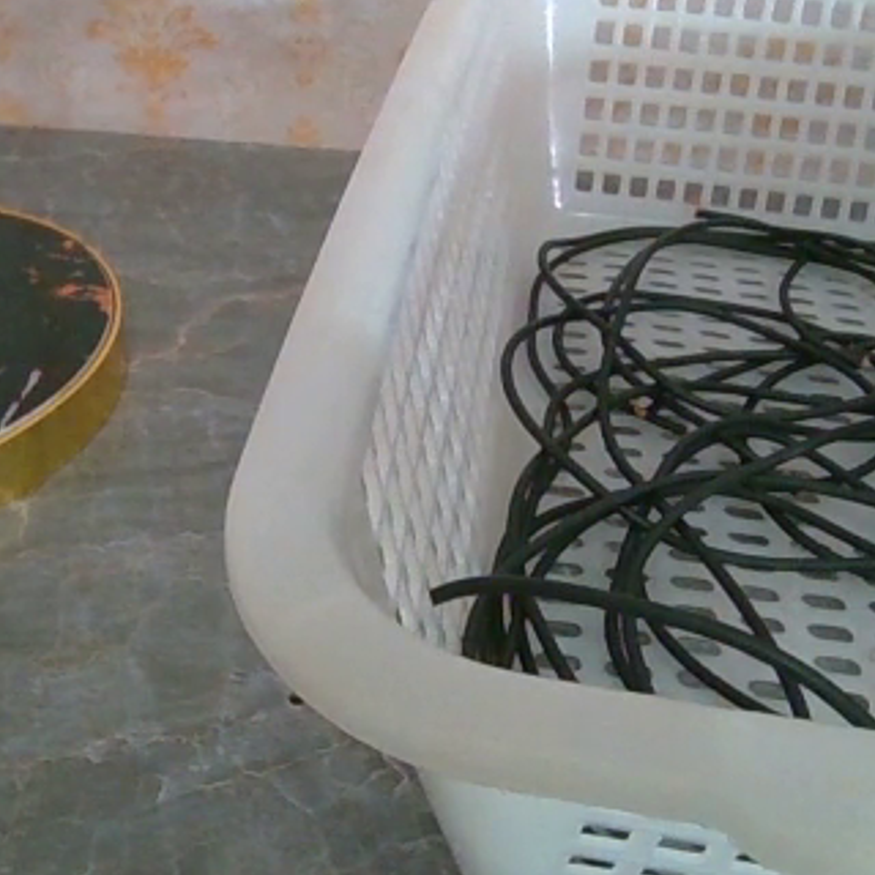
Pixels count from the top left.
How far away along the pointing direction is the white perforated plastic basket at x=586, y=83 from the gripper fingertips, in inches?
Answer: 13.0 inches more.
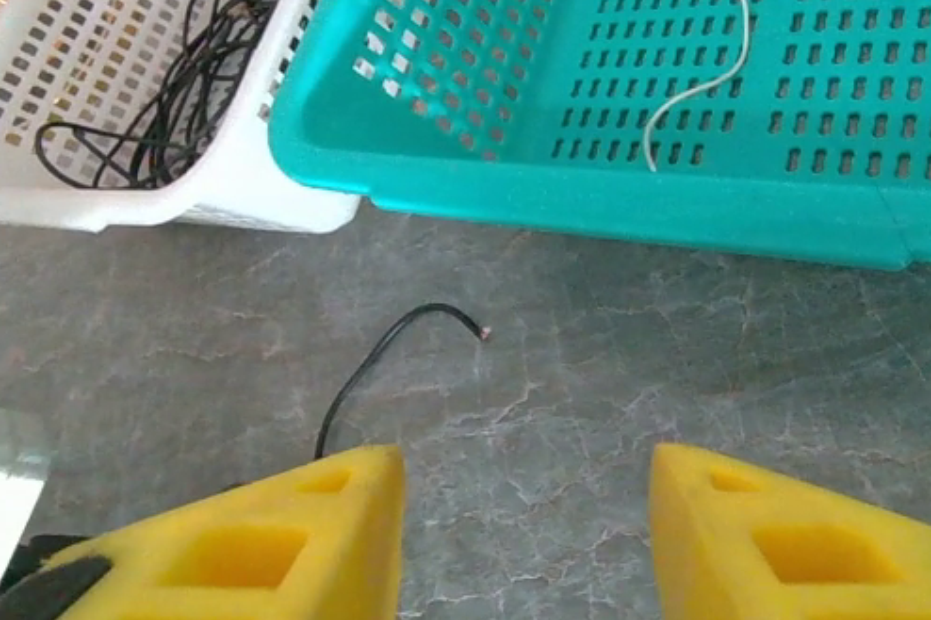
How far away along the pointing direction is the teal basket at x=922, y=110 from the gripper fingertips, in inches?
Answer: 6.7 inches more.
